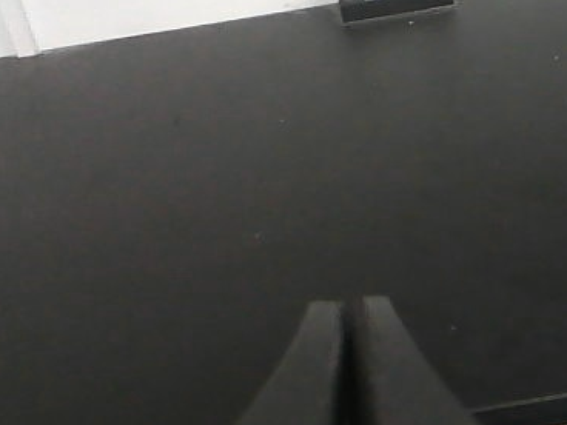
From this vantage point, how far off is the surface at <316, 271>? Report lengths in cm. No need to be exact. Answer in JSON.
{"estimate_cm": 53}

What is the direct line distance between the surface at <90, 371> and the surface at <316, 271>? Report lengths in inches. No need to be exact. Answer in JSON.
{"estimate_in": 6}

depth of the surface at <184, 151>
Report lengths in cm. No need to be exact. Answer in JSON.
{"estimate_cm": 73}

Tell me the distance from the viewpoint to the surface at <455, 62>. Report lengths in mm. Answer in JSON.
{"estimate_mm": 788}

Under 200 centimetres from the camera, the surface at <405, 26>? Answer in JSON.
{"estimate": true}

